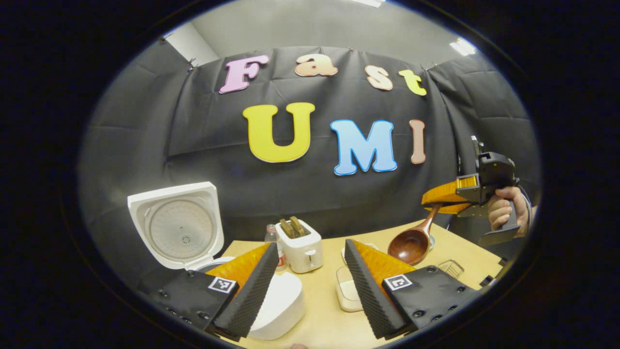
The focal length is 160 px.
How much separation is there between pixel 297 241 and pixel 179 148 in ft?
2.825

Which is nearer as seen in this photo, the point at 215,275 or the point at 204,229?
the point at 215,275

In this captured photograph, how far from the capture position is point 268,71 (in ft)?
2.178

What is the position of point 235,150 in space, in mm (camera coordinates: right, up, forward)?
(-377, 155, 704)

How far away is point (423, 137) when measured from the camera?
2.550 ft

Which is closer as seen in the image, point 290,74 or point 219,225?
point 219,225

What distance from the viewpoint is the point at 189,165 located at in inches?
26.51

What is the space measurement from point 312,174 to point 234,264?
26.68 inches

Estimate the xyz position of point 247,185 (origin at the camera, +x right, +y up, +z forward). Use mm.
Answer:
(-314, -42, 735)

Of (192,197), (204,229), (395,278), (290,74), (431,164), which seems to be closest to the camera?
(395,278)

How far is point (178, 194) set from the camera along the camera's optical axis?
251 mm

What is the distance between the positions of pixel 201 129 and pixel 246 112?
290 mm

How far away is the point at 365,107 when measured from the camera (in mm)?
733

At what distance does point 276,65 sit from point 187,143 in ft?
2.387

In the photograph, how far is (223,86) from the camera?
650 millimetres

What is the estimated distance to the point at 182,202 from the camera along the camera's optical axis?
27.2cm

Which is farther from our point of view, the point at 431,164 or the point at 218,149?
the point at 431,164

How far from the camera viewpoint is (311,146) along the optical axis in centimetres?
74.1

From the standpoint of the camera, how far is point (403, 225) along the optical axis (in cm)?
80.4

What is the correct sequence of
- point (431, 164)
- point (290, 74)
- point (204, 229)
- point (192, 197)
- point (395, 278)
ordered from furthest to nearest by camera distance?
point (431, 164), point (290, 74), point (204, 229), point (192, 197), point (395, 278)

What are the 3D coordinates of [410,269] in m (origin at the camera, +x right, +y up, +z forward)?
(0.071, -0.073, 0.073)

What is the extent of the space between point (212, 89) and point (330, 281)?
1.246 metres

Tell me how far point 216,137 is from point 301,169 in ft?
1.633
